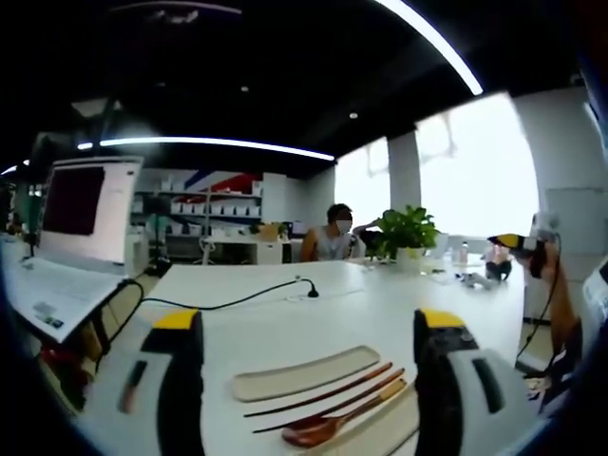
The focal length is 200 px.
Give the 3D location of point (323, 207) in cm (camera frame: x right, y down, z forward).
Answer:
(33.3, -43.9, 481.3)

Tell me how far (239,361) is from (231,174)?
201.77 inches

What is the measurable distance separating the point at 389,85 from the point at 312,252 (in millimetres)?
2264

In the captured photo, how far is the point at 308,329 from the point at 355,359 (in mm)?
145

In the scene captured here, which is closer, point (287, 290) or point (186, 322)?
point (186, 322)

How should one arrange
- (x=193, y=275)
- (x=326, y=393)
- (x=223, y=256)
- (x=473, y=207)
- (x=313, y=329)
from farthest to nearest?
1. (x=223, y=256)
2. (x=473, y=207)
3. (x=193, y=275)
4. (x=313, y=329)
5. (x=326, y=393)

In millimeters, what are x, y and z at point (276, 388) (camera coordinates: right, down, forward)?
(-46, 225, 205)

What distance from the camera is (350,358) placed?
0.930 feet

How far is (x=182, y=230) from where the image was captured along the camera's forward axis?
4048mm

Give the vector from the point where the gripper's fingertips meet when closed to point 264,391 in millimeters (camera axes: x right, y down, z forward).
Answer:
(-58, 174, 68)

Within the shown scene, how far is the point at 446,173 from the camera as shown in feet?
7.058

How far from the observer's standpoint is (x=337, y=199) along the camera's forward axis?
14.253 ft

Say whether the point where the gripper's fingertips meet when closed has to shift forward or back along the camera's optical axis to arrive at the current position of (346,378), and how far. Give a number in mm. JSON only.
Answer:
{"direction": "forward", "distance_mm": 105}

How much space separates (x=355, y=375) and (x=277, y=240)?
284.4 centimetres

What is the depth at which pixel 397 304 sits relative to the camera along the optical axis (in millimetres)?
528

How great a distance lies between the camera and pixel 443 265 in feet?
3.487

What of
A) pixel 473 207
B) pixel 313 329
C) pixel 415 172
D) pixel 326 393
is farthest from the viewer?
pixel 415 172

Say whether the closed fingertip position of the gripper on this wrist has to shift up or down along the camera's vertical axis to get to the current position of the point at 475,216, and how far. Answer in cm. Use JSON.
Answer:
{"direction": "up", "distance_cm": 16.6}

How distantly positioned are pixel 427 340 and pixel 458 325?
0.069ft

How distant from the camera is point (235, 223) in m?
4.662

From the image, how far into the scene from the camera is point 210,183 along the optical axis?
448.7cm

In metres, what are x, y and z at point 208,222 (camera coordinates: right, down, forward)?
(-2.444, -0.070, 4.366)

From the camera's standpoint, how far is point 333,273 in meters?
0.992

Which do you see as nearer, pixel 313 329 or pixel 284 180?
pixel 313 329

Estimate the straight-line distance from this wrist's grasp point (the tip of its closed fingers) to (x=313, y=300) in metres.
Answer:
0.497

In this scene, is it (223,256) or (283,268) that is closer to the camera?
(283,268)

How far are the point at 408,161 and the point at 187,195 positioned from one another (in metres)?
4.764
